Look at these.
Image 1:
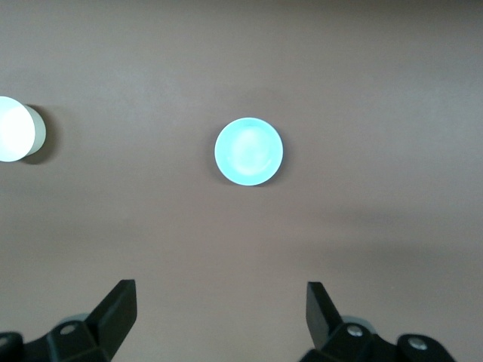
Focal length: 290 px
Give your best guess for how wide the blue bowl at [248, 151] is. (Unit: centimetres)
It measures about 12.5 centimeters.
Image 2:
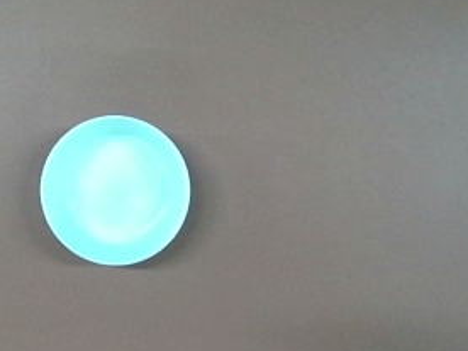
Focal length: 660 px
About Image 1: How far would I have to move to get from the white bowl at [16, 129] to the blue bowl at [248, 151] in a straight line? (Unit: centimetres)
Close to 44.6 centimeters.
